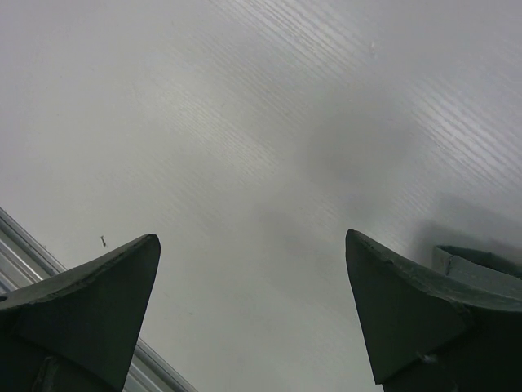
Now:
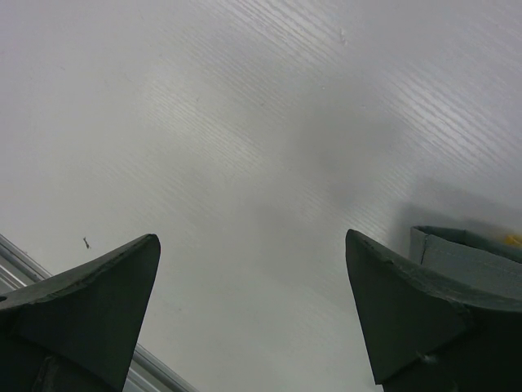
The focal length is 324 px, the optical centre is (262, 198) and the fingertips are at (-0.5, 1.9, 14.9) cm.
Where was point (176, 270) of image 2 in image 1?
[188, 273]
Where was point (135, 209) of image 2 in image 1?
[153, 210]
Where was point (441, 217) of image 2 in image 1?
[467, 238]
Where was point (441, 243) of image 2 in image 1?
[466, 265]
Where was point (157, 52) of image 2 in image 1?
[185, 57]
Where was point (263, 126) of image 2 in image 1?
[286, 135]
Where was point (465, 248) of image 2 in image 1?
[490, 271]
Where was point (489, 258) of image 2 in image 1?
[515, 283]
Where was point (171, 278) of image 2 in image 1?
[181, 279]
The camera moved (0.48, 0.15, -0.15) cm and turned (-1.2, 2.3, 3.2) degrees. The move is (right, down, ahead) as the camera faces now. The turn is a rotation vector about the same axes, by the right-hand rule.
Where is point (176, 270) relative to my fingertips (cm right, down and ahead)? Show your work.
In image 1: (188, 273)
Lens distortion: small
With the camera's turn undone = (188, 273) rotated by (1.2, -2.3, -3.2) degrees = (179, 271)
Parallax in x = 179 − 176 = 3 px, too small to triangulate
Estimated depth ≈ 29.5 cm
Right of the camera = (x − centre x) × depth ÷ focal length = (176 − 262) × 29.5 ÷ 324 = -7.8 cm
Down from the camera = (y − centre y) × depth ÷ focal length = (270 − 198) × 29.5 ÷ 324 = 6.6 cm
Offset = (right, down, depth) − fingertips = (-7.8, 6.6, 29.5) − (-0.5, 1.9, 14.9) = (-7.3, 4.7, 14.6) cm
Between the fingers? no
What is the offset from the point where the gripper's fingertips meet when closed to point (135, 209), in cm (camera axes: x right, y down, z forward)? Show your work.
In image 1: (153, 210)
Lens distortion: small
With the camera's turn undone = (153, 210) rotated by (1.2, -2.3, -3.2) degrees = (139, 210)
Parallax in x = 139 − 135 = 4 px, too small to triangulate
Estimated depth ≈ 28.6 cm
Right of the camera = (x − centre x) × depth ÷ focal length = (135 − 262) × 28.6 ÷ 324 = -11.2 cm
Down from the camera = (y − centre y) × depth ÷ focal length = (209 − 198) × 28.6 ÷ 324 = 1.0 cm
Offset = (right, down, depth) − fingertips = (-11.2, 1.0, 28.6) − (-0.5, 1.9, 14.9) = (-10.7, -0.9, 13.7) cm
Between the fingers? no
